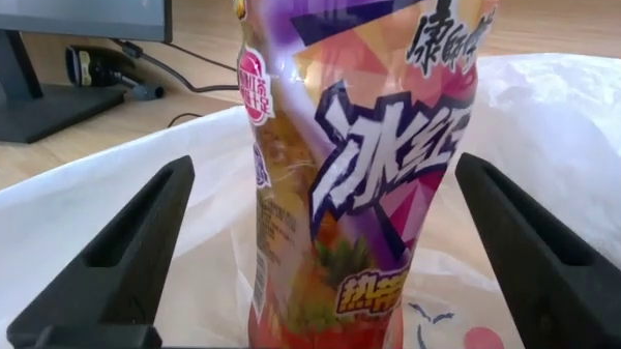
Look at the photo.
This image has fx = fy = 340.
For this image, determine the depth of the point at x=417, y=20. Tell me briefly.
=> 6.2 cm.
From this vantage point, how far off is the point at x=17, y=164? Answer in a sentence.
=> It's about 32.7 cm away.
What's the distance from my viewpoint to the point at x=294, y=102? Answer in a sentence.
=> It's about 7.2 cm away.
Let me know the depth of the point at x=559, y=268. Tell me briefly.
=> Depth: 7.4 cm.
